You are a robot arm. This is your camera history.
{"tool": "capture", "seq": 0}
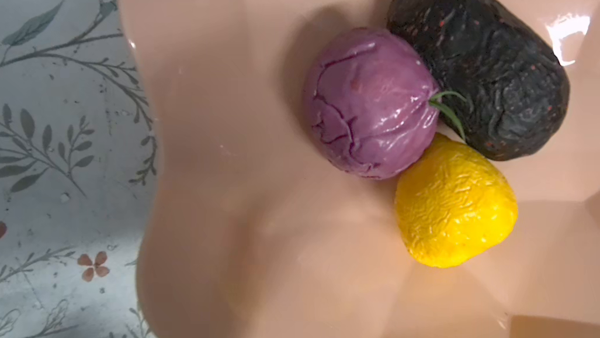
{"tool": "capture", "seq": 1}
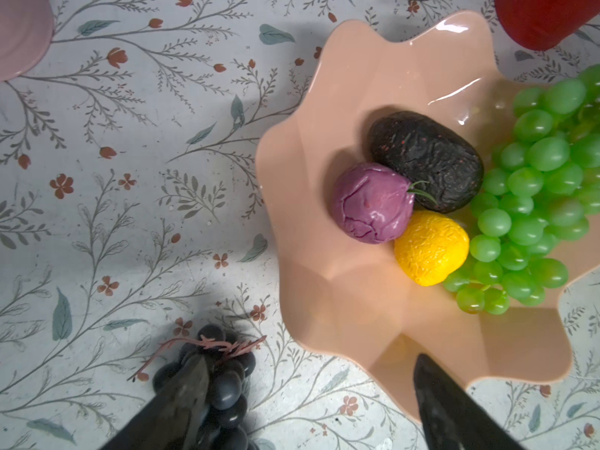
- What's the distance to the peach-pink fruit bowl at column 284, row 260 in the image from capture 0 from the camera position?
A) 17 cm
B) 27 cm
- A)
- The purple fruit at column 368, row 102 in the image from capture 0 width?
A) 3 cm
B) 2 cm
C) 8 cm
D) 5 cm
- D)
